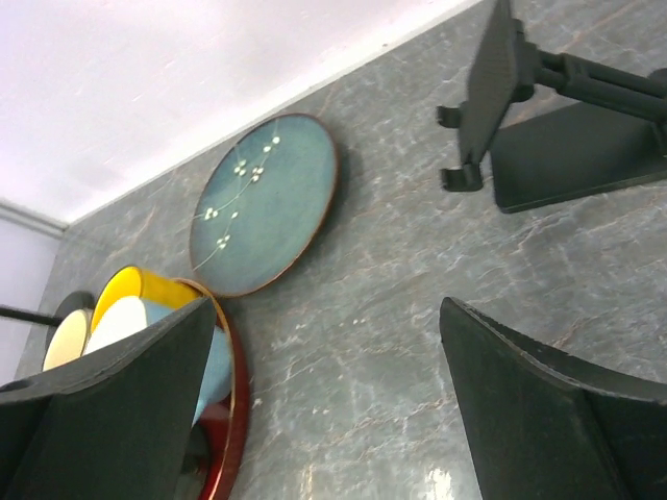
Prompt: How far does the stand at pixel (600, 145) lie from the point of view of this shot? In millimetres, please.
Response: 266

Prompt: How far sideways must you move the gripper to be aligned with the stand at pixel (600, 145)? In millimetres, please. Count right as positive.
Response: +180

